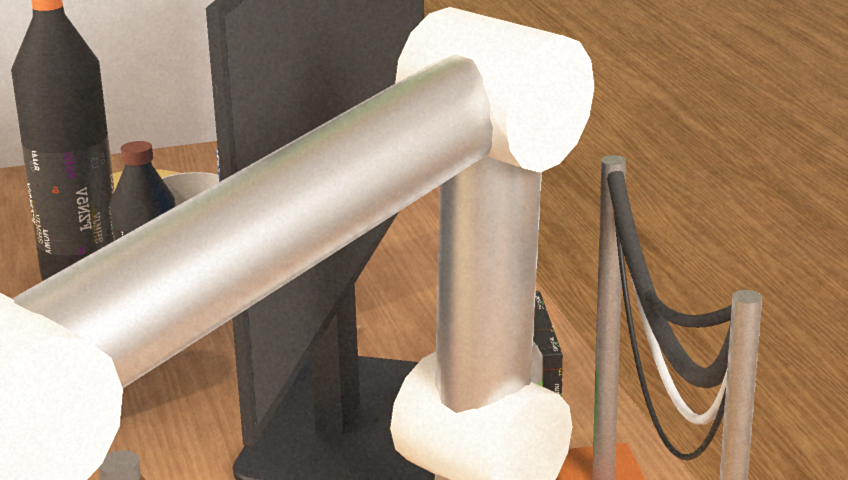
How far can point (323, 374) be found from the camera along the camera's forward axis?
133.9 centimetres

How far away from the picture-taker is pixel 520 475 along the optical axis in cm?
108.3

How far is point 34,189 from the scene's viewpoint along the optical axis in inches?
63.33

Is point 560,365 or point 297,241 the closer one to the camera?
point 297,241

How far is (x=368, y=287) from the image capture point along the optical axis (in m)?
1.634

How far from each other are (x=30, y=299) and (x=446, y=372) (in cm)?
37.6

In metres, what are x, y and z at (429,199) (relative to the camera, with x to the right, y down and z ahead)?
(0.006, -0.048, 1.834)

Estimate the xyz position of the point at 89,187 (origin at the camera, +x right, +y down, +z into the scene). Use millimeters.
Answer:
(-344, -54, 1605)

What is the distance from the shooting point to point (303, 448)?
1.342m

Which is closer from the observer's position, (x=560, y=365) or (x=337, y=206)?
(x=337, y=206)

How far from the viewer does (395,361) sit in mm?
1473

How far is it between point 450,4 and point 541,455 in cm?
387.4

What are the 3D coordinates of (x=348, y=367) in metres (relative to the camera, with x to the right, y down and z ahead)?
(-0.066, 0.111, 1.360)

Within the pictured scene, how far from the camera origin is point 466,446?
1069 millimetres

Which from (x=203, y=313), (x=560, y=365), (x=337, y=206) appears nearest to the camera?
(x=203, y=313)

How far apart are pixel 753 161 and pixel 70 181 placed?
7.812 feet

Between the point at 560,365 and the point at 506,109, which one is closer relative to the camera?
the point at 506,109

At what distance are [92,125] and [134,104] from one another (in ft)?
1.263

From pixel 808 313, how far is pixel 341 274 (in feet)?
6.251

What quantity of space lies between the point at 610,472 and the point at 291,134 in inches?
15.36

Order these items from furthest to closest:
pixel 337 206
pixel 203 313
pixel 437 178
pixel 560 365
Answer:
pixel 560 365
pixel 437 178
pixel 337 206
pixel 203 313

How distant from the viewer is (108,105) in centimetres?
195.7

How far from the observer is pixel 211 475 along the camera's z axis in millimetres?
1326
